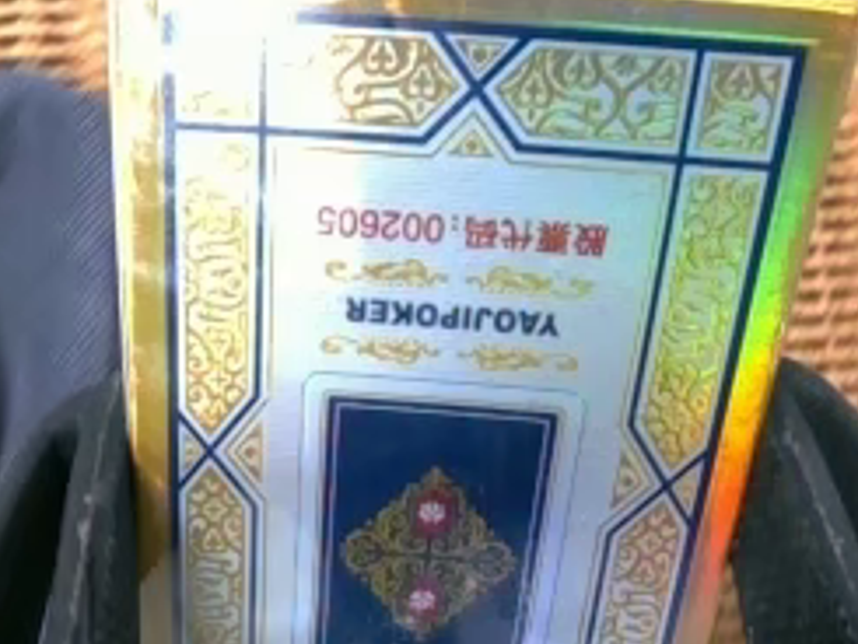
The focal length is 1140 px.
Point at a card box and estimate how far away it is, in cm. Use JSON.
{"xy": [439, 197], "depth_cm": 9.3}
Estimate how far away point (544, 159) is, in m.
0.091
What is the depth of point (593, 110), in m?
0.089
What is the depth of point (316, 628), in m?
0.114
